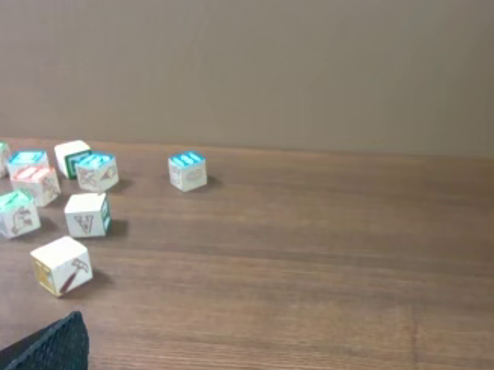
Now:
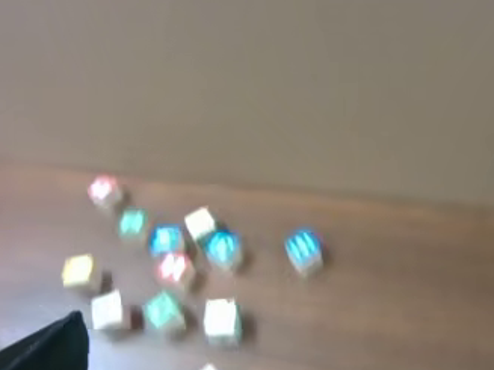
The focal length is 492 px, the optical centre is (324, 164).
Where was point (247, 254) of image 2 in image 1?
[123, 180]
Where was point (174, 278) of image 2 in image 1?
[32, 180]
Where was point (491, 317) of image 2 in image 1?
[382, 215]
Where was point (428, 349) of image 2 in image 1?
[319, 236]
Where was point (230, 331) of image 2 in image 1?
[96, 212]
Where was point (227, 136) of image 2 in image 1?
[115, 76]
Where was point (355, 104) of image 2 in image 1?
[248, 32]
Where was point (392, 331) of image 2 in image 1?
[281, 226]
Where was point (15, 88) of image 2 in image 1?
out of view
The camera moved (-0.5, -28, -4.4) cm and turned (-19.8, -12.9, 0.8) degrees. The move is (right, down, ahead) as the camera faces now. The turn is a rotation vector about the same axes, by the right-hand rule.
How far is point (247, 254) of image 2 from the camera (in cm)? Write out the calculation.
Match in image 1: (123, 180)
Lens distortion: small
Without the rotation = (123, 180) rotated by (19.8, 12.9, -0.8) degrees = (237, 11)
Shift in y = 11 - 254 = -243 px
Pixels from centre = 11 - 164 = -153 px
Depth = (focal length * move down - pixels from centre * move ahead) / shift = (492 * (-28) - (-153) * (-4.4)) / (-243) = (-13776 - 673.2) / (-243) = -14449.2 / (-243) = 59.5 cm
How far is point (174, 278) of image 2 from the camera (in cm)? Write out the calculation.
Match in image 1: (32, 180)
Lens distortion: small
Without the rotation = (32, 180) rotated by (19.8, 12.9, -0.8) degrees = (156, 15)
Shift in y = 15 - 278 = -263 px
Pixels from centre = 15 - 164 = -149 px
Depth = (focal length * move down - pixels from centre * move ahead) / shift = (492 * (-28) - (-149) * (-4.4)) / (-263) = (-13776 - 655.6) / (-263) = -14431.6 / (-263) = 54.9 cm
